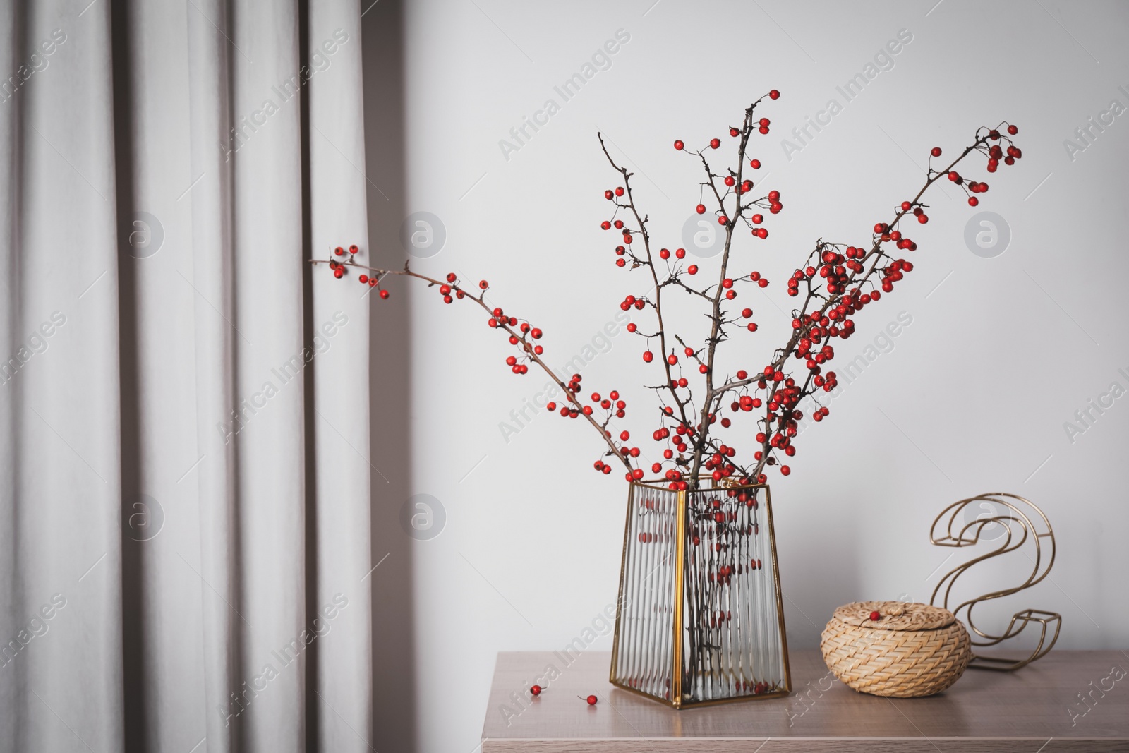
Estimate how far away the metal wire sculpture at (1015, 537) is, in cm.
136.7
